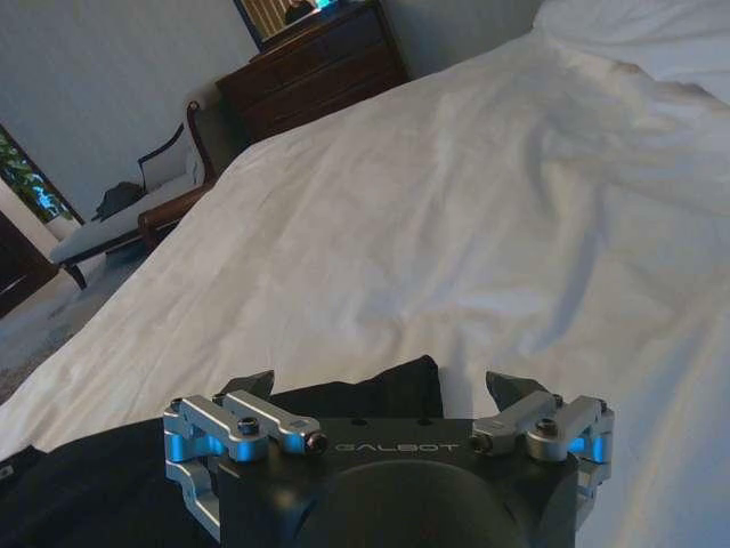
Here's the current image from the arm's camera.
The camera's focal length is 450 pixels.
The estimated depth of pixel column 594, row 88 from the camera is 731 mm.
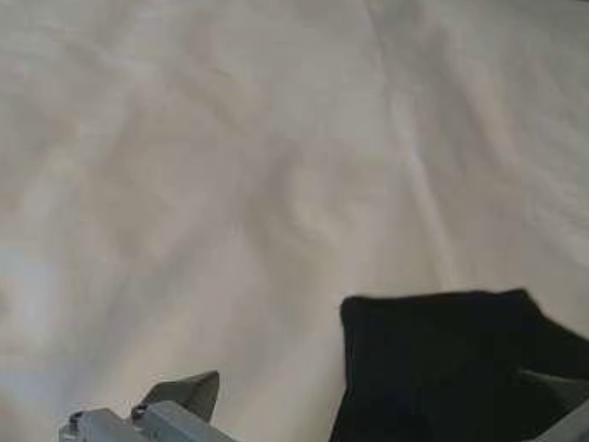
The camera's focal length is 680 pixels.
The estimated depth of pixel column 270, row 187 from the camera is 389 mm.
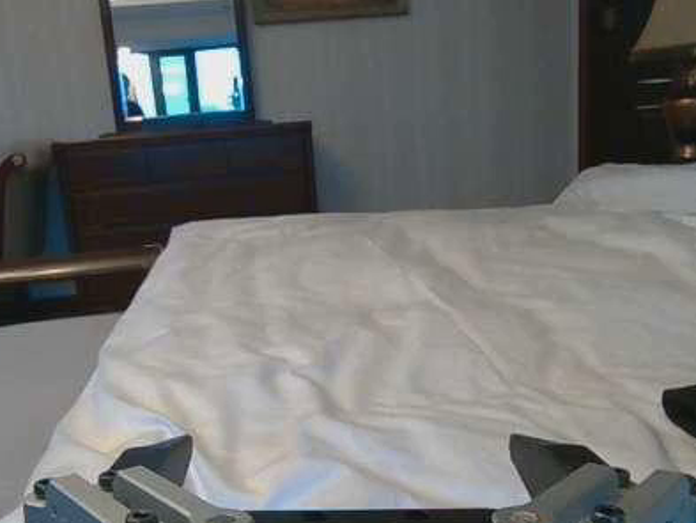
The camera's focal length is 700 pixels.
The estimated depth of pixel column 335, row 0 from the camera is 3625 mm.
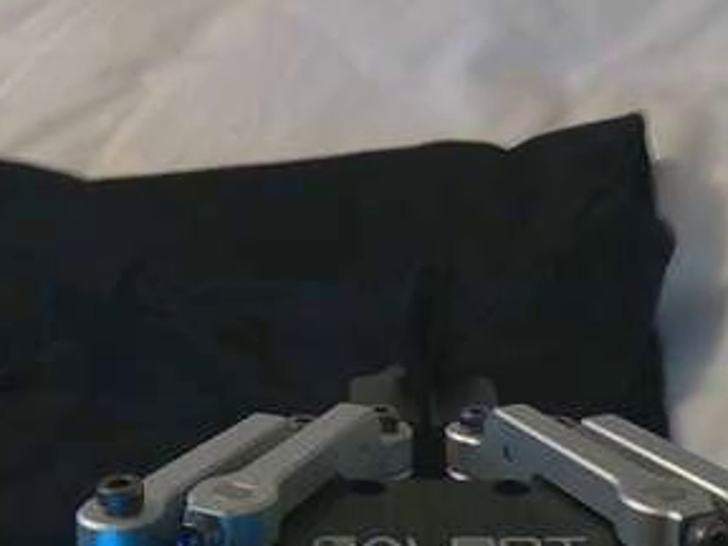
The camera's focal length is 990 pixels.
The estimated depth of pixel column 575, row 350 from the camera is 294 mm.
